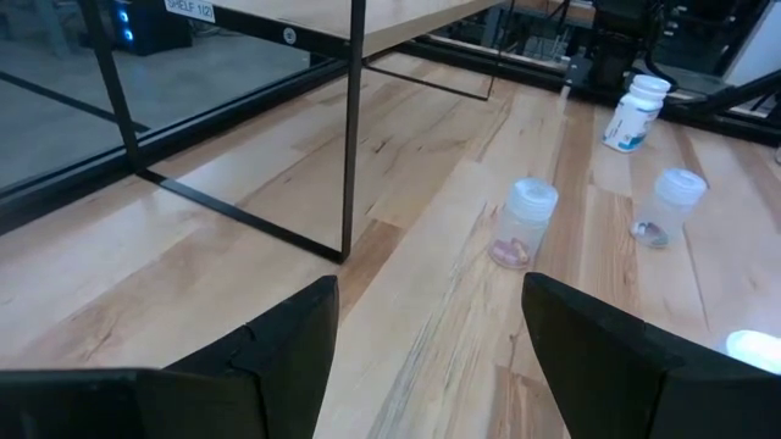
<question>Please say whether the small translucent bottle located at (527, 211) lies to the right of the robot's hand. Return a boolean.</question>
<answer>true</answer>
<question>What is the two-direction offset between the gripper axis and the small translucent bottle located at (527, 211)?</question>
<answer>The gripper should go 80 millimeters to the right and 28 millimeters down.</answer>
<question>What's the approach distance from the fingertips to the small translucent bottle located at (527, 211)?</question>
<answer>Something like 158 millimeters.</answer>
